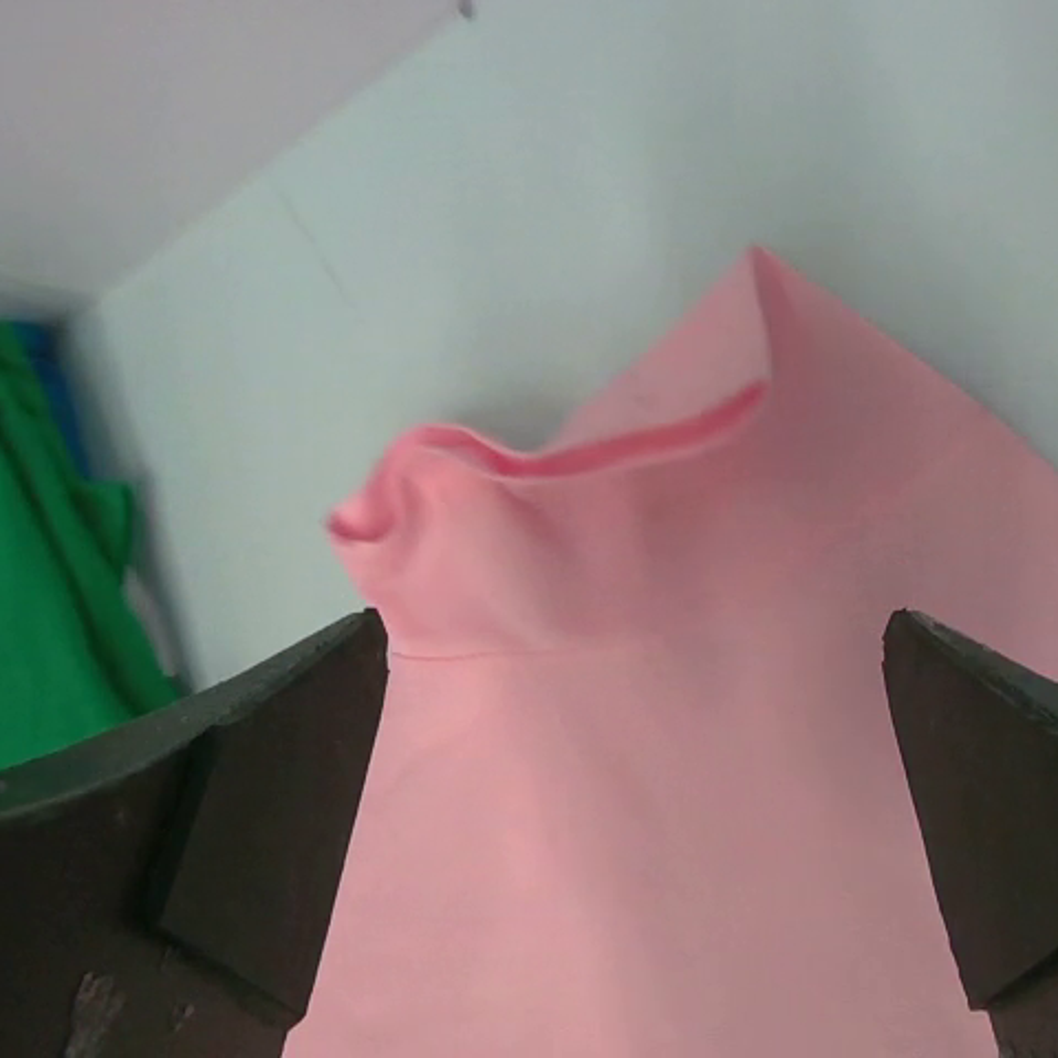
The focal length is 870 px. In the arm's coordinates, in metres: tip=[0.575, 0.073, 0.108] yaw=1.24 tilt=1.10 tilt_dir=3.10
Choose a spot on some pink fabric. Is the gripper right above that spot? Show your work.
Pink fabric: pixel (638, 843)
Spot straight below the gripper: (786, 639)
Gap right in the image ~ -0.044 m
Gap up in the image ~ -0.054 m
Image right, in the arm's axes = (cos(yaw), sin(yaw)) = (cos(1.24), sin(1.24)) = (0.325, 0.946)
Image up, in the arm's axes = (-sin(yaw), cos(yaw)) = (-0.946, 0.325)
Move = gap right * image right + gap up * image up = -0.044 * (0.325, 0.946) + (-0.054) * (-0.946, 0.325) = (0.037, -0.059) m
Goal = tip + move = (0.575, 0.073) + (0.037, -0.059) = (0.612, 0.014) m
Length of the move = sqrt(0.037**2 + (-0.059)**2) = 0.070 m
Lined up (within 0.02 m)? 0.070 >= 0.02, so no
